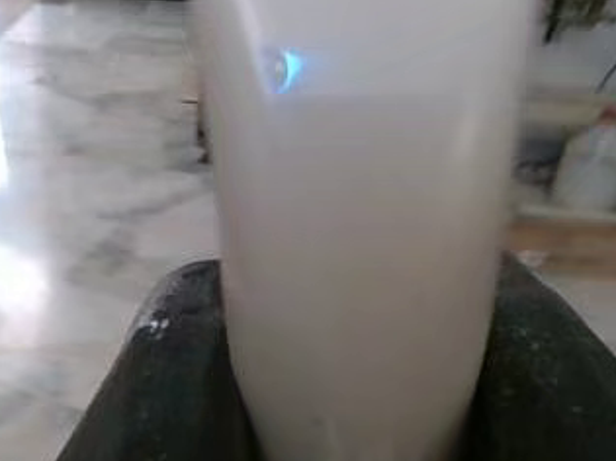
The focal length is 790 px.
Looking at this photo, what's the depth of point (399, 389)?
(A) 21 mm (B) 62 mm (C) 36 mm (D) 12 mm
B
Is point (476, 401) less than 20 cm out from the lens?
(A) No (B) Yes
B
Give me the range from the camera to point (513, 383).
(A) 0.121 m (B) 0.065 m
B
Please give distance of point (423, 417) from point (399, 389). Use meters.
0.004 m
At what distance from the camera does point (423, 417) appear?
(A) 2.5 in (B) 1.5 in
A
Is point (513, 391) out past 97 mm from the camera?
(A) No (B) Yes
A
